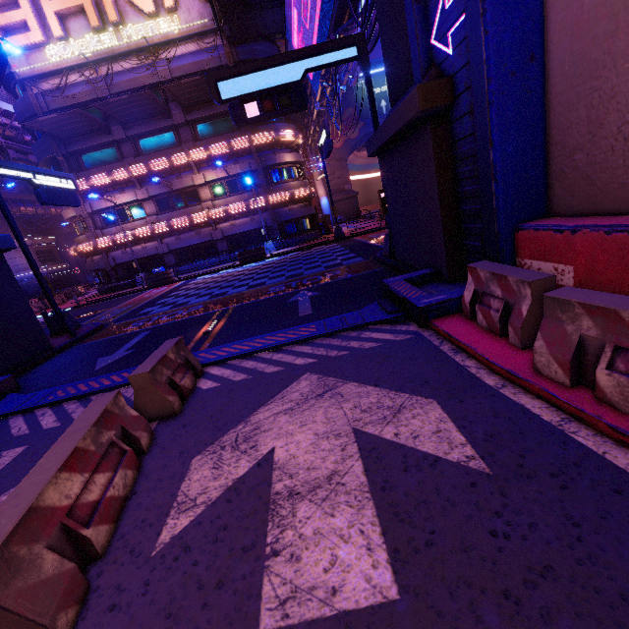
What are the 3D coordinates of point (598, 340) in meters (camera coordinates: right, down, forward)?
(2.59, 0.24, 2.88)

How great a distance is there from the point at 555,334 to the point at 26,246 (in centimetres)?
1751

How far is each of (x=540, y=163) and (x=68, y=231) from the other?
64.7m

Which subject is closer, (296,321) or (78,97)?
(296,321)

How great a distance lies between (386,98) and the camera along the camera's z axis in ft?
146

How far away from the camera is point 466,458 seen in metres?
2.84

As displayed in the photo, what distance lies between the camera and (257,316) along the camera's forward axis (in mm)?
9180

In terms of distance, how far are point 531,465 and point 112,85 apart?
111 ft

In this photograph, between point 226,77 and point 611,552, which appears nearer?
point 611,552

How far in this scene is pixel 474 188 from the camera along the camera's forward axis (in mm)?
5910

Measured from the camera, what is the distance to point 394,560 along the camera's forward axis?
2.19 m

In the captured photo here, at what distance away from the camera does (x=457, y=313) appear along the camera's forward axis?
5.61m

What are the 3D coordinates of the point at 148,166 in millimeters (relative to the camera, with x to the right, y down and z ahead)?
(-13378, -11949, 25406)

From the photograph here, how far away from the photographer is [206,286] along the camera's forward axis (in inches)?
722

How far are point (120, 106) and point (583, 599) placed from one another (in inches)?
1206

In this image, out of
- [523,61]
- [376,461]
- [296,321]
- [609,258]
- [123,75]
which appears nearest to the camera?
[376,461]

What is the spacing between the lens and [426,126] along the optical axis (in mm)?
6379

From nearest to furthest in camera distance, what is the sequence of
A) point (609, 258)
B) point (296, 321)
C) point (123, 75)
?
point (609, 258) < point (296, 321) < point (123, 75)

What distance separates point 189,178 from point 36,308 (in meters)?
17.8

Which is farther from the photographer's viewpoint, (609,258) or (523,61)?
(523,61)

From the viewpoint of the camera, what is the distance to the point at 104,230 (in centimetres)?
2745

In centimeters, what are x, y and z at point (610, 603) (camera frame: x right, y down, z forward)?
(163, 159, 173)

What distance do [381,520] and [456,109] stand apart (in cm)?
674
